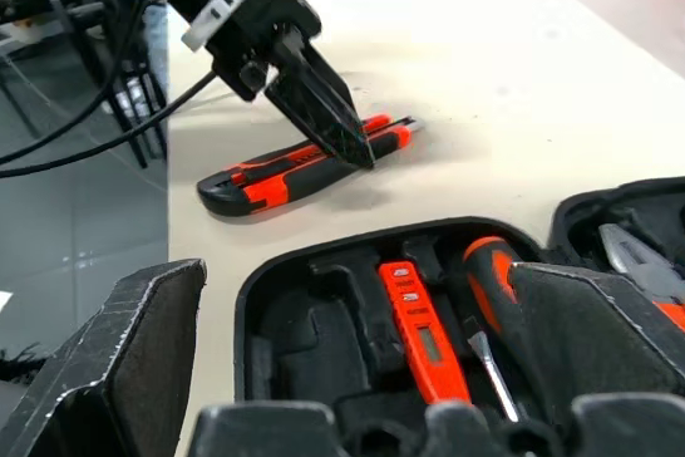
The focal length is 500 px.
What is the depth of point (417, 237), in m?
0.235
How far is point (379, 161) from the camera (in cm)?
31.4
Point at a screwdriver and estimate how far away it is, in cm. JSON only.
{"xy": [493, 369], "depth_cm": 19.6}
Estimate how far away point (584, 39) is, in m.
0.420
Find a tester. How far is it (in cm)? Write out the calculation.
Position in the image: (419, 340)
Edges: (403, 341), (443, 327)
Size in the image = √((443 − 403)² + (341 − 327)²) = 42 px
Physical size ≈ 1.8 cm
Distance = focal length × physical size ÷ size in the image = 500 × 1.8 ÷ 42 = 21.4 cm
